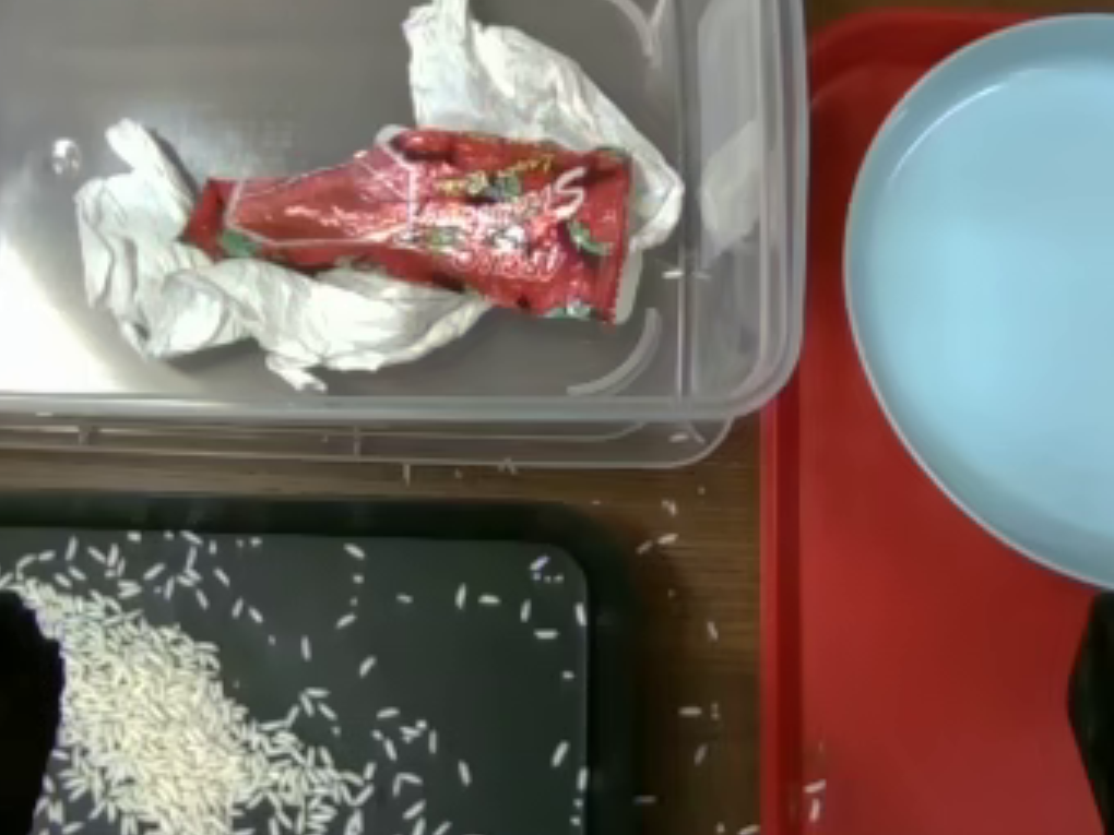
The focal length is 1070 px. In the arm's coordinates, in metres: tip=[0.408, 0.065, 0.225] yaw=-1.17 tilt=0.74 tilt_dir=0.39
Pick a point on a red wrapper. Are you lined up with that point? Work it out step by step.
Red wrapper: pixel (480, 214)
Going straight down, the gripper lands at: (553, 608)
Gap right in the picture ≈ -0.023 m
Gap up in the picture ≈ 0.114 m
Picture right, in the arm's axes = (cos(yaw), sin(yaw)) = (cos(-1.17), sin(-1.17)) = (0.390, -0.921)
Picture up, in the arm's axes = (-sin(yaw), cos(yaw)) = (0.921, 0.390)
Move = gap right * picture right + gap up * picture up = -0.023 * (0.390, -0.921) + 0.114 * (0.921, 0.390) = (0.096, 0.066) m
Target = tip + move = (0.408, 0.065) + (0.096, 0.066) = (0.504, 0.131) m
Distance to move = sqrt(0.096^2 + 0.066^2) = 0.116 m
Lined up (within 0.02 m)? 0.116 >= 0.02, so no
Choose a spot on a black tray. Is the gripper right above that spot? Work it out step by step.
Black tray: pixel (466, 666)
Going straight down, the gripper lands at: (553, 608)
Gap right in the picture ≈ -0.025 m
Gap up in the picture ≈ -0.016 m
Picture right, in the arm's axes = (cos(yaw), sin(yaw)) = (cos(-1.17), sin(-1.17)) = (0.390, -0.921)
Picture up, in the arm's axes = (-sin(yaw), cos(yaw)) = (0.921, 0.390)
Move = gap right * picture right + gap up * picture up = -0.025 * (0.390, -0.921) + (-0.016) * (0.921, 0.390) = (-0.024, 0.017) m
Target = tip + move = (0.408, 0.065) + (-0.024, 0.017) = (0.384, 0.082) m
Distance to move = sqrt((-0.024)^2 + 0.017^2) = 0.029 m
Lined up (within 0.02 m)? 0.029 >= 0.02, so no
